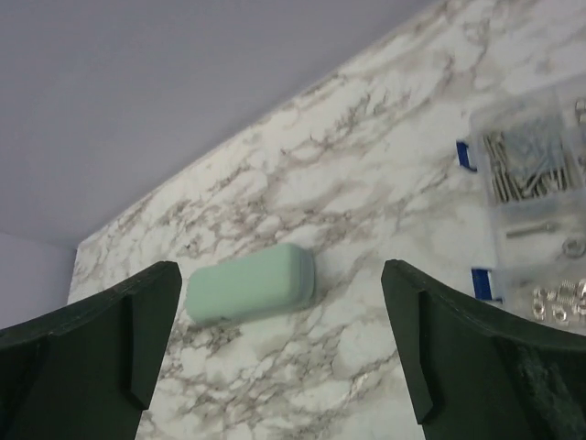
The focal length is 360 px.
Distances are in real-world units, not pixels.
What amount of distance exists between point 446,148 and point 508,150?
6.6 centimetres

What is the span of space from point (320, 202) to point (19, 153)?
1.750 ft

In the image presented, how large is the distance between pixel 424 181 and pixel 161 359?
0.324 m

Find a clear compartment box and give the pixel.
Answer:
(536, 175)

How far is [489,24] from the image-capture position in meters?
0.392

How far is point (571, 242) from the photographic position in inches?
10.71

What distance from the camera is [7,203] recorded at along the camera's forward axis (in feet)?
2.376

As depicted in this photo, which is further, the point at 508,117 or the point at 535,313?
the point at 508,117

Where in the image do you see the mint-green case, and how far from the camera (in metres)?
(249, 284), 0.409 metres

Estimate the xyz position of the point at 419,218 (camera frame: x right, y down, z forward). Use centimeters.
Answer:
(12.8, -0.3, 36.9)

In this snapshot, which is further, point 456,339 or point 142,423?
point 142,423

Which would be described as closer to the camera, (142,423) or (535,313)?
(535,313)

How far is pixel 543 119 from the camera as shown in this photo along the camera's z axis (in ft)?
1.038

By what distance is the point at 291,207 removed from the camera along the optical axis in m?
0.483

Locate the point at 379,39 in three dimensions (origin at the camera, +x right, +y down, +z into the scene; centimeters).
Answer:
(11.5, -24.8, 48.7)

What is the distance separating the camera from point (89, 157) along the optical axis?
0.637m

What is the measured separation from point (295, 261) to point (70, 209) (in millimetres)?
621

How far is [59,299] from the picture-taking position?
0.846 m

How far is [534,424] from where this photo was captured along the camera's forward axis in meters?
0.061
